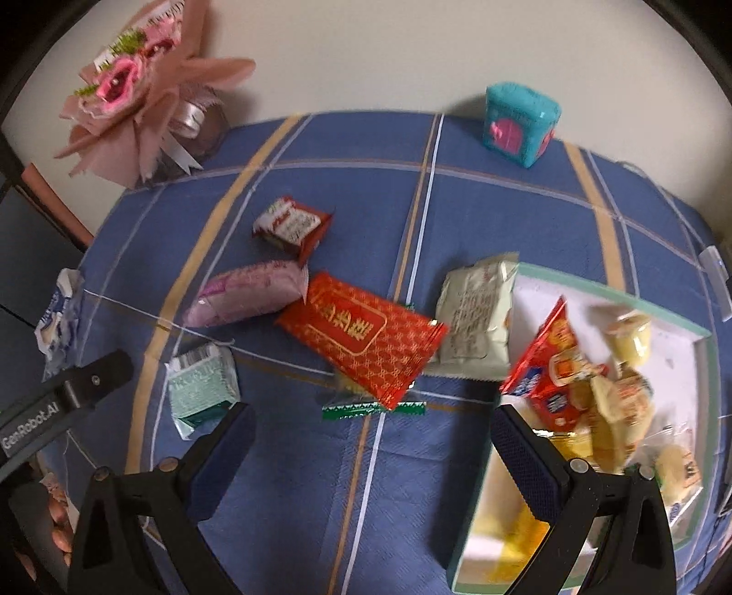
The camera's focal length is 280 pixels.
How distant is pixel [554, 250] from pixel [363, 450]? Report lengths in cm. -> 23.9
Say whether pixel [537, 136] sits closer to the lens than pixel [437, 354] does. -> No
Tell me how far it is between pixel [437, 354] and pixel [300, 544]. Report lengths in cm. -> 17.4
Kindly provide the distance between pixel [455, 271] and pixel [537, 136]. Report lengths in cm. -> 20.6
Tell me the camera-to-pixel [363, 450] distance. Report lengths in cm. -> 17.9
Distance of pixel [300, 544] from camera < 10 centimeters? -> No
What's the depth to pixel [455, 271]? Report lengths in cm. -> 20.3
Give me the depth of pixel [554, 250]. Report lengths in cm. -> 21.7
